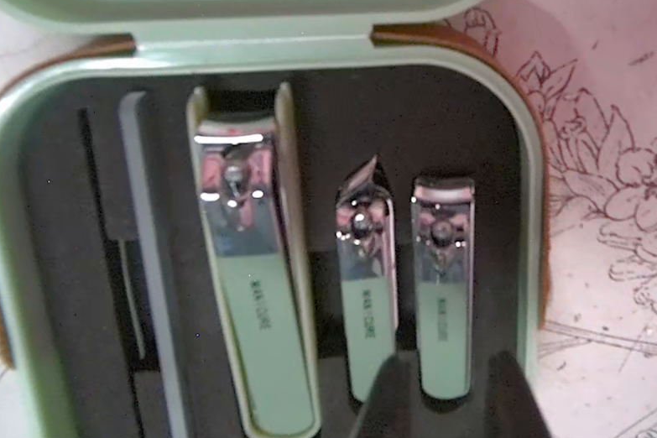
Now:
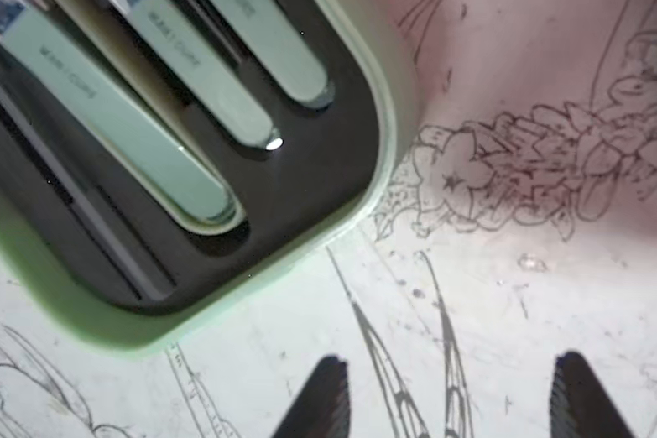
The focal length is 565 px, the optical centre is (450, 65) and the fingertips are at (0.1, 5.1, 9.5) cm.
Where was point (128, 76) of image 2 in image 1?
[303, 320]
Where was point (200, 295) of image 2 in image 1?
out of view
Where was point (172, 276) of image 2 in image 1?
out of view
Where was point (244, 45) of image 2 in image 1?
[415, 343]
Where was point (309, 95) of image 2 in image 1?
[439, 394]
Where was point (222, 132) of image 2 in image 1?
[348, 386]
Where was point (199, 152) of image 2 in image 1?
[315, 393]
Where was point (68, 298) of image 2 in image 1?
out of view
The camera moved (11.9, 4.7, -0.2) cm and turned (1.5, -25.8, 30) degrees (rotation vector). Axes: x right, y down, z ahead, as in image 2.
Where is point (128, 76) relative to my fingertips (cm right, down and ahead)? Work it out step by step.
Same point in image 1: (303, 320)
Lens distortion: small
With the camera's turn undone = (303, 320) rotated by (-1.5, 25.8, -30) degrees = (711, 321)
Disparity in x = 711 − 128 = 583 px
Pixels from centre = 711 − 450 = 261 px
Depth = (focal length × move right − pixels from centre × move ahead) ÷ disparity = (565 × 11.9 − 261 × (-0.2)) ÷ 583 = (6723.5 − (-52.2)) ÷ 583 = 6775.7 ÷ 583 = 11.6 cm
Right of the camera = (x − centre x) × depth ÷ focal length = (128 − 450) × 11.6 ÷ 565 = -6.6 cm
Down from the camera = (y − centre y) × depth ÷ focal length = (76 − 65) × 11.6 ÷ 565 = 0.2 cm
Offset = (right, down, depth) − fingertips = (-6.6, 0.2, 11.6) − (0.1, 5.1, 9.5) = (-6.7, -4.9, 2.1) cm
If I closed now, would that point be between the fingertips? no
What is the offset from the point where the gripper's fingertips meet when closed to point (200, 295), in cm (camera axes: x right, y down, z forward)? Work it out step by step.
Same point in image 1: out of view, so can't triangulate
Depth ≈ 13.3 cm
Right of the camera ≈ -5.9 cm
Down from the camera ≈ 5.1 cm
Offset = (right, down, depth) − fingertips = (-5.9, 5.1, 13.3) − (0.1, 5.1, 9.5) = (-6.0, 0.0, 3.8) cm
If I closed now, would that point be between the fingertips? no
